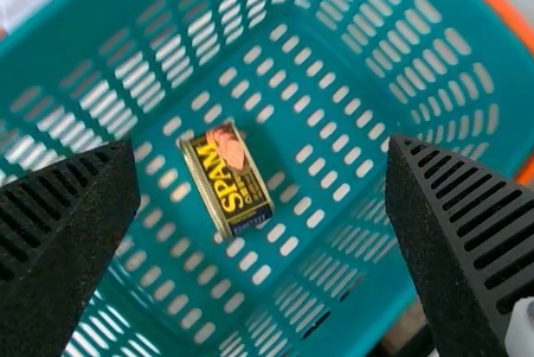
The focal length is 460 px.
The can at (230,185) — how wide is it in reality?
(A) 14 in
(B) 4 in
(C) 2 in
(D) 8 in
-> C
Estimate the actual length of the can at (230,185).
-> 4 in
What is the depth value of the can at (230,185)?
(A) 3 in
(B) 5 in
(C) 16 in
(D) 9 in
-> C
